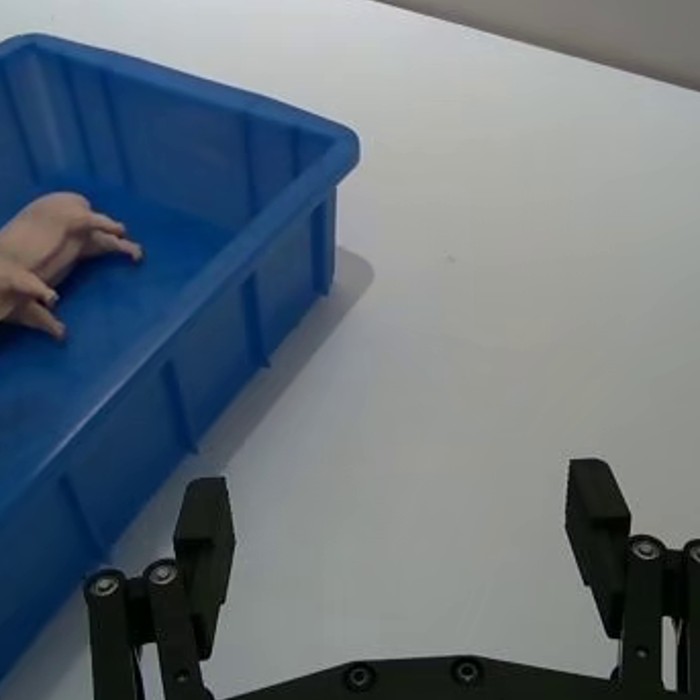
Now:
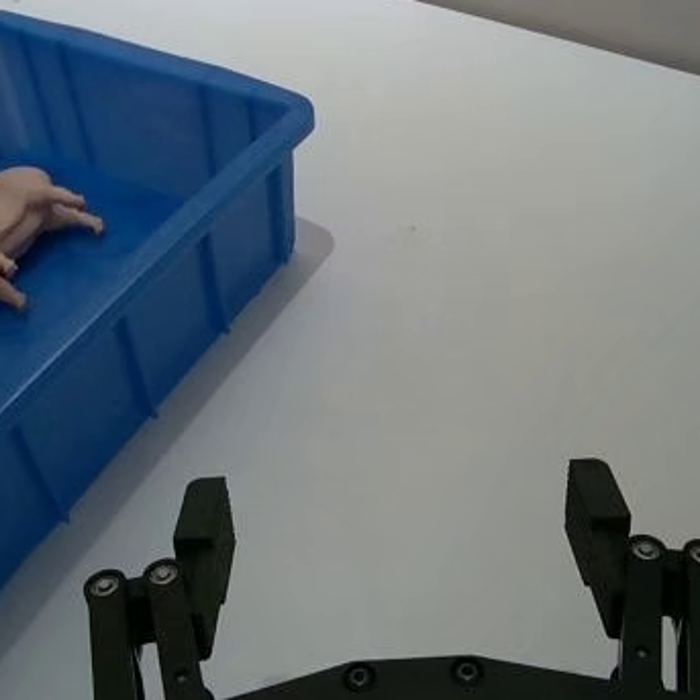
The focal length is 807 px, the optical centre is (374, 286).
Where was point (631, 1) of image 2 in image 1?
[672, 27]
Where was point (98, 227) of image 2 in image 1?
[137, 254]
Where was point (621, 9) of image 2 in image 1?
[661, 35]
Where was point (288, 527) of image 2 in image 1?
[332, 572]
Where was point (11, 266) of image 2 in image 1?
[51, 296]
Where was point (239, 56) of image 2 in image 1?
[275, 78]
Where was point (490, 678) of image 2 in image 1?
on the gripper
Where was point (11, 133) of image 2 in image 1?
[49, 156]
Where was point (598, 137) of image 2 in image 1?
[639, 167]
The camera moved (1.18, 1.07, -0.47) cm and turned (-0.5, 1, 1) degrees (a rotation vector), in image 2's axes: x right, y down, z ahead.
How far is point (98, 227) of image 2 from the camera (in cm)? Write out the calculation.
Match in image 1: (137, 254)
Lens distortion: small
Corrected for the turn = (137, 254) rotated by (0.5, -1, -1) degrees = (121, 251)
Shift in y = 251 - 227 = 24 px
Pixels from centre = 251 - 286 = -35 px
Depth = (focal length · move down - pixels from centre · move ahead) / shift = (807 · 1.07 - (-35) · (-0.47)) / 24 = (863.49 - 16.45) / 24 = 847.04 / 24 = 35.3 cm
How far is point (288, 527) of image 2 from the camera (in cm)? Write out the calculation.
Match in image 1: (332, 572)
Lens distortion: small
Corrected for the turn = (332, 572) rotated by (0.5, -1, -1) degrees = (323, 565)
Shift in y = 565 - 527 = 38 px
Pixels from centre = 565 - 286 = 279 px
Depth = (focal length · move down - pixels from centre · move ahead) / shift = (807 · 1.07 - 279 · (-0.47)) / 38 = (863.49 - (-131.13)) / 38 = 994.62 / 38 = 26.2 cm
